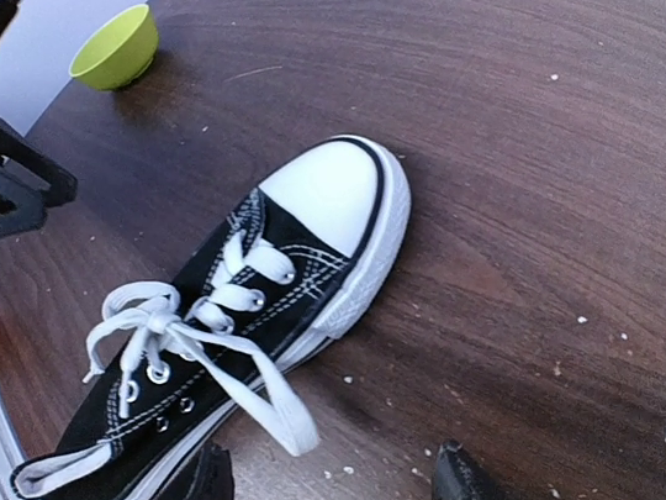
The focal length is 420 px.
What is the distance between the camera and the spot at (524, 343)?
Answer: approx. 6.6 in
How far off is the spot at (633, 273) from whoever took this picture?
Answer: approx. 6.3 in
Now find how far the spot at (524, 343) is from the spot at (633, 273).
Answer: approx. 2.5 in
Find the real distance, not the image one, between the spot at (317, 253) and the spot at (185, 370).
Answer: approx. 2.9 in
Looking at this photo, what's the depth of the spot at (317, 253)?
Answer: approx. 6.7 in
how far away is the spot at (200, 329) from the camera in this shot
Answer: approx. 6.3 in
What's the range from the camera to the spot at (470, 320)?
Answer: approx. 7.1 in
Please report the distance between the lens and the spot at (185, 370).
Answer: approx. 6.3 in
